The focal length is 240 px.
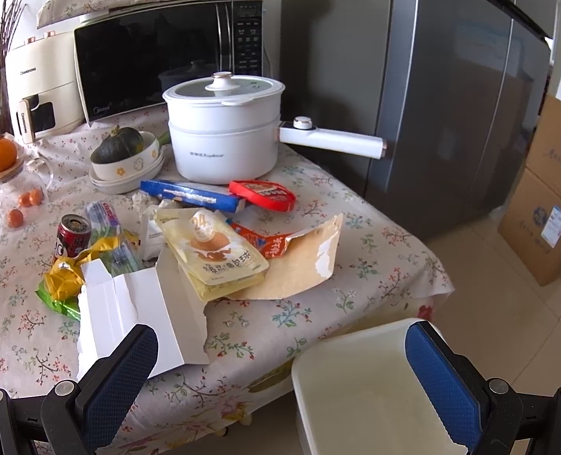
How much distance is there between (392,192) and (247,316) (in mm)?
479

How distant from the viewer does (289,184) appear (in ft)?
1.780

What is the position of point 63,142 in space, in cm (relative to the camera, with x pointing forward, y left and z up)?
(54.3, 57.5, 23.2)

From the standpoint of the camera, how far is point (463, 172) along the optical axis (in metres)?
0.744

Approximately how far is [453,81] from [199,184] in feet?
2.049

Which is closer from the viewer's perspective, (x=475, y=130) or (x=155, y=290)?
(x=155, y=290)

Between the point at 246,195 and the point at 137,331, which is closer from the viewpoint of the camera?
the point at 137,331

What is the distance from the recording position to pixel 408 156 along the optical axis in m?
0.579

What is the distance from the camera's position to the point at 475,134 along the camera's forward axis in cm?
67.0

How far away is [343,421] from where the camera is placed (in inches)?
15.64

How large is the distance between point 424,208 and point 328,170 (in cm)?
30.9

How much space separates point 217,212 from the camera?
1.352ft

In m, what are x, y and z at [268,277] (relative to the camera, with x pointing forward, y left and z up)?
(0.338, 0.014, -0.062)

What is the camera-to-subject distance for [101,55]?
0.437 metres

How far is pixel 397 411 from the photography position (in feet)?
1.278

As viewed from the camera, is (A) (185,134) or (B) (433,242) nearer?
(A) (185,134)

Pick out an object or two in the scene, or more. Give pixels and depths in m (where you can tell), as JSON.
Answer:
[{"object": "red lid", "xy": [264, 194], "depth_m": 0.448}, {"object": "white bin", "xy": [372, 395]}, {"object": "fridge", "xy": [460, 108], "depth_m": 0.569}, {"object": "blue box", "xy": [192, 196], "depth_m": 0.410}, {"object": "pale yellow food pouch", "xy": [215, 254], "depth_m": 0.328}, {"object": "tan paper bag", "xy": [302, 263], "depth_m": 0.321}]

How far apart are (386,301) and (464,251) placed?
0.727m
